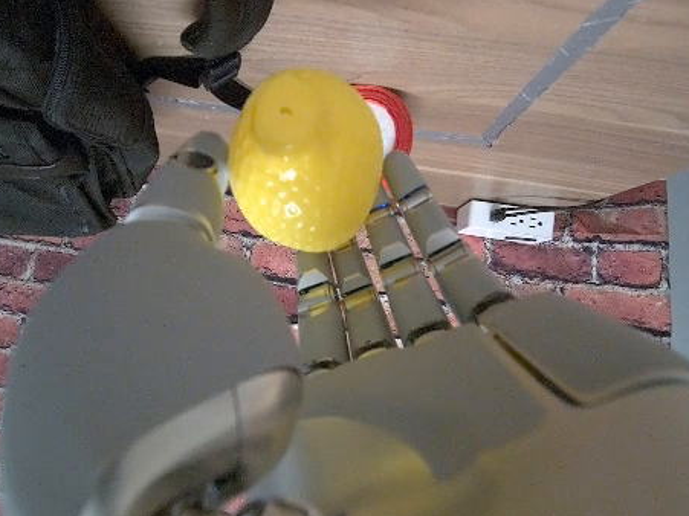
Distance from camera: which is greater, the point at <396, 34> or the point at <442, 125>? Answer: The point at <442, 125> sits farther back.
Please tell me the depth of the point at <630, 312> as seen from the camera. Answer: Estimated at 60.6 centimetres.
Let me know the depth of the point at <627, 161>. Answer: Its depth is about 38.2 centimetres.
